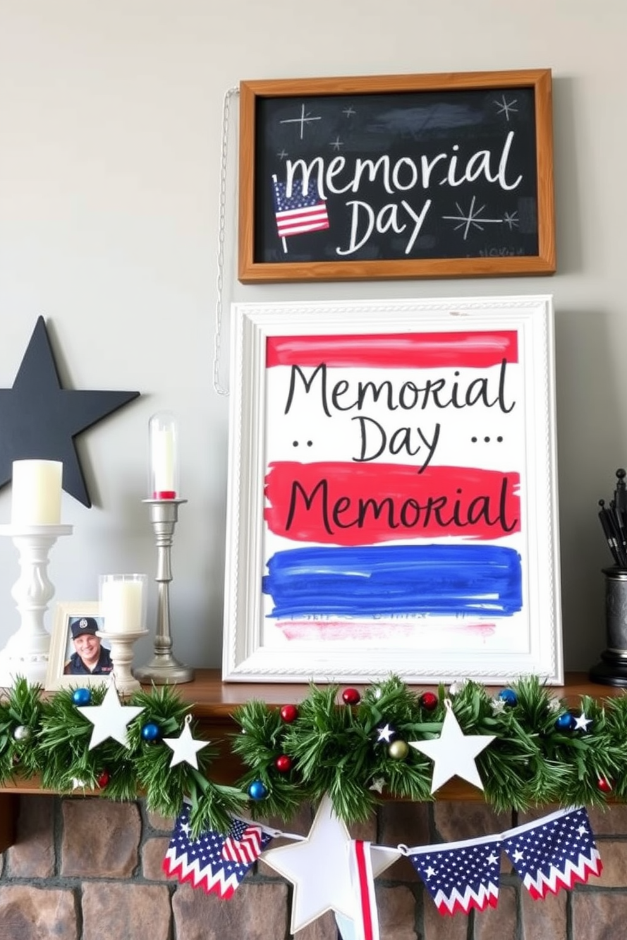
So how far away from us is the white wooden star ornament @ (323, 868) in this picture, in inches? 59.3 in
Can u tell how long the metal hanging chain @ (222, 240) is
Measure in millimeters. 445 mm
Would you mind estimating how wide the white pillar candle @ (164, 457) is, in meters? 0.035 m
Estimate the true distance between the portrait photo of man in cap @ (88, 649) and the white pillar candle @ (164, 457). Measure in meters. 0.280 m
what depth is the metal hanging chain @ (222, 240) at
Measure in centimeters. 179.6 cm
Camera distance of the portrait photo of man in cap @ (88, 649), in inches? 62.6 in
